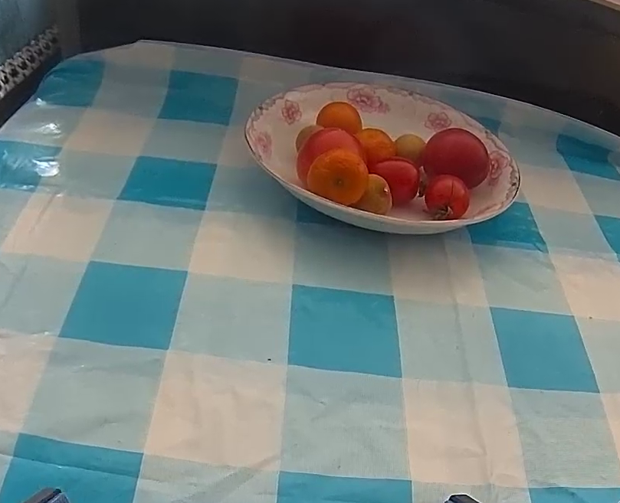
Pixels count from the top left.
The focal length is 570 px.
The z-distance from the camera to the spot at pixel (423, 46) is 46.0 cm.
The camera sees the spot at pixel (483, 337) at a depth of 29.9 cm.
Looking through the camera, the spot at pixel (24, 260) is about 29.5 cm away.
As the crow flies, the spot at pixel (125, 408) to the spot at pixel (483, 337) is 18.8 cm.
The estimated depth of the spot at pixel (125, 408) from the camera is 23.5 cm.
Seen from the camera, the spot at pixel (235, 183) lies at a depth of 37.9 cm.
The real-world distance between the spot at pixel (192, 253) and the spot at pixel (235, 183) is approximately 7.7 cm.
